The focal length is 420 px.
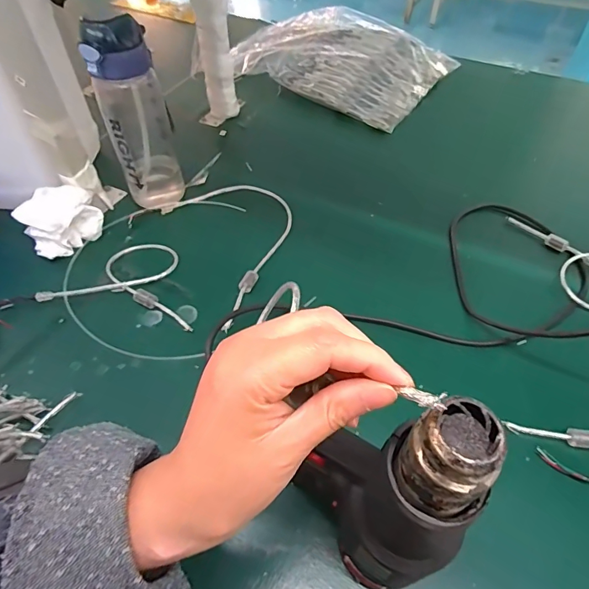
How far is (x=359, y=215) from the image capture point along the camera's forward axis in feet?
2.075

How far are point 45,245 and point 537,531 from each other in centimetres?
58.6

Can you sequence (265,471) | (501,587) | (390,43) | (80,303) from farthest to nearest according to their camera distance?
(390,43), (80,303), (501,587), (265,471)

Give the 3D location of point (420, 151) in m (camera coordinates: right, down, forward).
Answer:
(0.216, -0.247, 0.687)

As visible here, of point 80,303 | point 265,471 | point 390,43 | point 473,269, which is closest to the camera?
point 265,471

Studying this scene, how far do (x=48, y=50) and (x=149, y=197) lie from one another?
0.200 metres

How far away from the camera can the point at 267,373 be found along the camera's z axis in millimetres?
166

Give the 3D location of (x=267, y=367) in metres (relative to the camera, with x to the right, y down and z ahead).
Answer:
(-0.010, 0.028, 0.166)

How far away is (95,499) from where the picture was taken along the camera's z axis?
0.636 ft

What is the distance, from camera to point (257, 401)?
16.7 cm

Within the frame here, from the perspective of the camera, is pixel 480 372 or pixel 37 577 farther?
pixel 480 372

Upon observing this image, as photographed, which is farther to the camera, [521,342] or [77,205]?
[77,205]

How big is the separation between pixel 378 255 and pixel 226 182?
0.257m

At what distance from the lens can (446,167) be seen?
26.02 inches

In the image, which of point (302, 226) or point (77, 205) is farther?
point (302, 226)

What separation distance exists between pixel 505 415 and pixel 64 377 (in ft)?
1.433

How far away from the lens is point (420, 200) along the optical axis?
0.636m

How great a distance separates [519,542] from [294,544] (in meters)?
0.183

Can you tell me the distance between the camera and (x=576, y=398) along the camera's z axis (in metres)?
0.412

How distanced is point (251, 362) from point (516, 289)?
525mm

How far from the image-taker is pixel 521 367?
17.10 inches

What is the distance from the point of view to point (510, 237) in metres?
0.568

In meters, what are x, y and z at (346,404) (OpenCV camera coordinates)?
(0.022, 0.046, 0.179)
